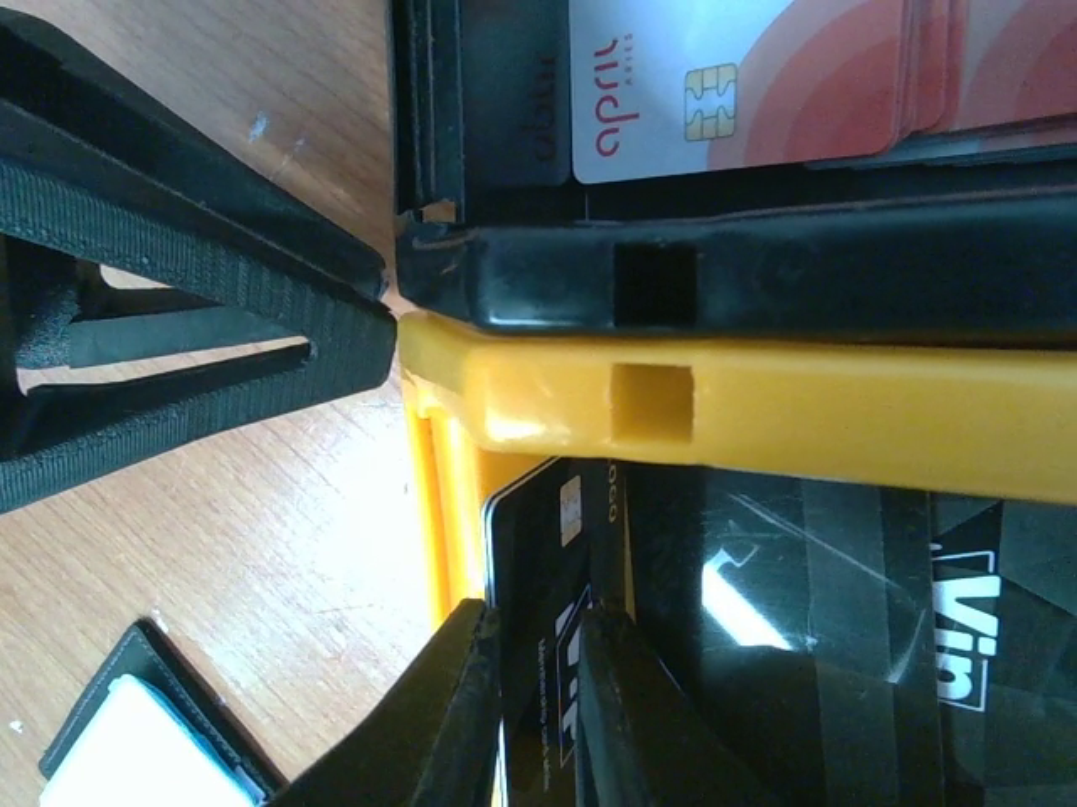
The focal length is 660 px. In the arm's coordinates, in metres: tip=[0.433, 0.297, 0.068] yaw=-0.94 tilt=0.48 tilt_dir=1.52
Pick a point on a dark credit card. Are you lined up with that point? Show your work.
Dark credit card: pixel (539, 538)
Spot straight below the gripper: (548, 624)
Error right in the image ≈ -0.001 m
Error up in the image ≈ 0.013 m
Image right, in the arm's axes = (cos(yaw), sin(yaw)) = (cos(-0.94), sin(-0.94)) = (0.590, -0.808)
Image up, in the arm's axes = (-sin(yaw), cos(yaw)) = (0.808, 0.590)
Move = error right × image right + error up × image up = -0.001 × (0.590, -0.808) + 0.013 × (0.808, 0.590) = (0.010, 0.008) m
Target = tip + move = (0.433, 0.297) + (0.010, 0.008) = (0.443, 0.305) m
Distance to move = √(0.010² + 0.008²) = 0.013 m
Lined up (within 0.02 m)? 0.013 < 0.02, so yes
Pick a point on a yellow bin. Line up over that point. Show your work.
Yellow bin: pixel (758, 404)
Spot straight below the gripper: (548, 624)
Error right in the image ≈ 0.030 m
Error up in the image ≈ 0.039 m
Image right, in the arm's axes = (cos(yaw), sin(yaw)) = (cos(-0.94), sin(-0.94)) = (0.590, -0.808)
Image up, in the arm's axes = (-sin(yaw), cos(yaw)) = (0.808, 0.590)
Move = error right × image right + error up × image up = 0.030 × (0.590, -0.808) + 0.039 × (0.808, 0.590) = (0.049, -0.001) m
Target = tip + move = (0.433, 0.297) + (0.049, -0.001) = (0.482, 0.296) m
Distance to move = √(0.049² + (-0.001)²) = 0.049 m
Lined up already (within 0.02 m)? 0.049 ≥ 0.02, so no
